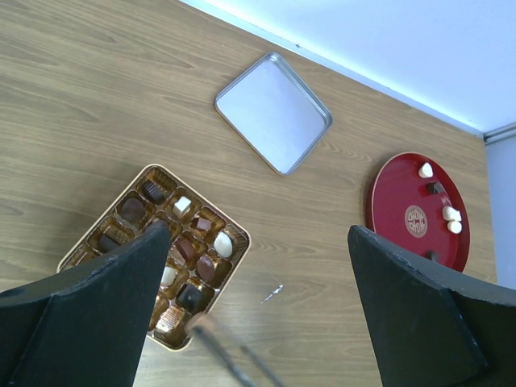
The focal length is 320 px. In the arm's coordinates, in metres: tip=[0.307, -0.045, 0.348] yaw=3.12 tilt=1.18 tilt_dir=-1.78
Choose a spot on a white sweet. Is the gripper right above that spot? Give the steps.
White sweet: pixel (222, 245)
Spot straight below the gripper: (162, 264)
Offset right in the image ≈ 0.080 m
Offset up in the image ≈ 0.028 m
Image right, in the arm's axes = (cos(yaw), sin(yaw)) = (cos(3.12), sin(3.12)) = (-1.000, 0.022)
Image up, in the arm's axes = (-sin(yaw), cos(yaw)) = (-0.022, -1.000)
Move = offset right · image right + offset up · image up = 0.080 · (-1.000, 0.022) + 0.028 · (-0.022, -1.000) = (-0.081, -0.026) m
Goal = tip + move = (0.307, -0.045) + (-0.081, -0.026) = (0.226, -0.071) m
Distance to move = √((-0.081)² + (-0.026)²) = 0.085 m
Lined up (within 0.02 m)? 0.085 ≥ 0.02, so no
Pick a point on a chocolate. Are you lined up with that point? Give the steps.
Chocolate: pixel (133, 209)
Spot straight below the gripper: (162, 264)
Offset right in the image ≈ -0.047 m
Offset up in the image ≈ 0.070 m
Image right, in the arm's axes = (cos(yaw), sin(yaw)) = (cos(3.12), sin(3.12)) = (-1.000, 0.022)
Image up, in the arm's axes = (-sin(yaw), cos(yaw)) = (-0.022, -1.000)
Move = offset right · image right + offset up · image up = -0.047 · (-1.000, 0.022) + 0.070 · (-0.022, -1.000) = (0.045, -0.071) m
Goal = tip + move = (0.307, -0.045) + (0.045, -0.071) = (0.352, -0.116) m
Distance to move = √(0.045² + (-0.071)²) = 0.084 m
Lined up (within 0.02 m)? 0.084 ≥ 0.02, so no
